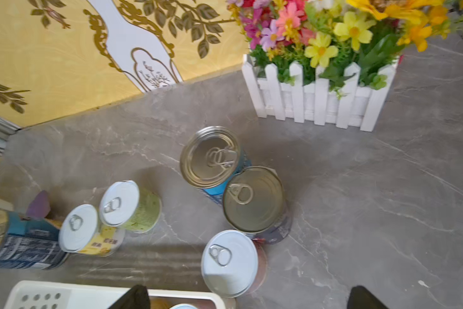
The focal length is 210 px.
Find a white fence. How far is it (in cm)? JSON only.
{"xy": [308, 103], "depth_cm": 35.5}
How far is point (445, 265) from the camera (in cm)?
26.5
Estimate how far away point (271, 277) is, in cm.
31.1
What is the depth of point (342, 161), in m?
0.35
